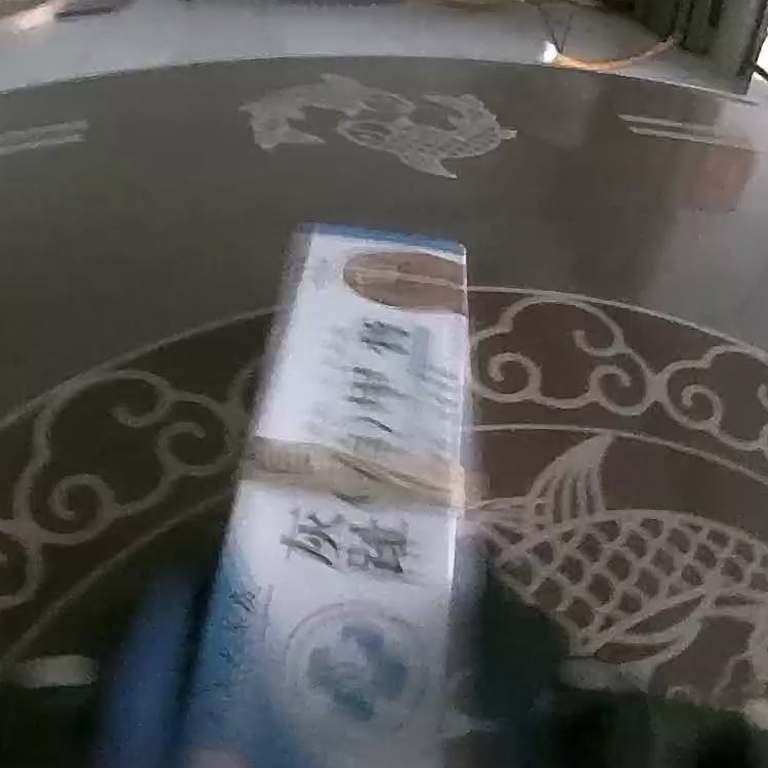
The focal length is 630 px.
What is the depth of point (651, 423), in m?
0.146
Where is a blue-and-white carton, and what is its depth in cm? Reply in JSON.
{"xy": [316, 692], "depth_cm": 8.7}
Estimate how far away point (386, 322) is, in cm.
13.7
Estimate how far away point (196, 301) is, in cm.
17.4
